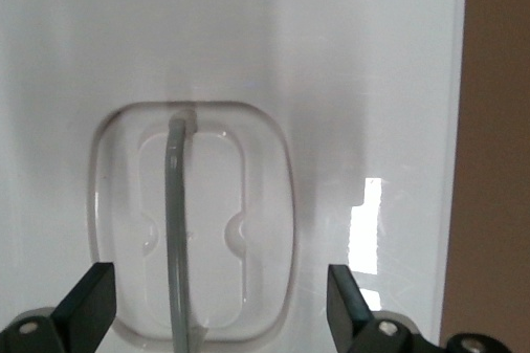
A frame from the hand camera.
The thin grey handle lies ahead of the gripper tips, along the gripper axis, by one centimetre.
In the end effector frame, the vertical misalignment between the approach axis and the thin grey handle is seven centimetres up.
Relative to the end effector, the thin grey handle falls on the left.
